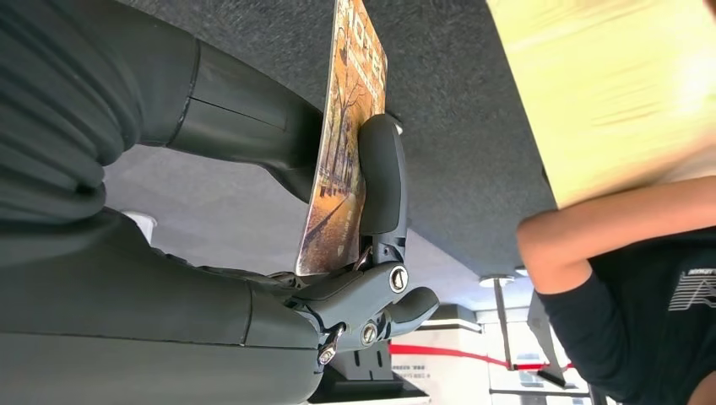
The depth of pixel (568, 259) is 22 in.
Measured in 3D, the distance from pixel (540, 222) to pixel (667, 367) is 15 in.
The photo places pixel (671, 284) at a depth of 26 in.
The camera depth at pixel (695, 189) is 17 in.
